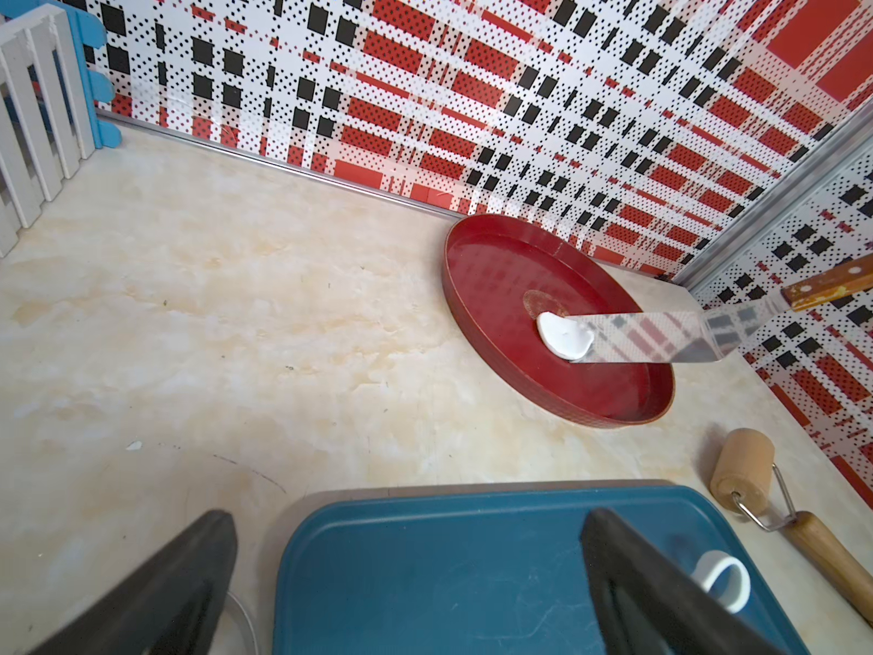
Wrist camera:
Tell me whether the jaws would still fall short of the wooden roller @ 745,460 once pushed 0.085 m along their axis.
Yes.

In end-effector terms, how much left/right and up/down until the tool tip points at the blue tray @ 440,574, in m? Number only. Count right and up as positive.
+0.021, -0.131

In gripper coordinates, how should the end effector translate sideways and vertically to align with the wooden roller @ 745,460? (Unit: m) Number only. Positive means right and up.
+0.330, -0.182

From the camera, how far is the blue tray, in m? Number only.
0.215

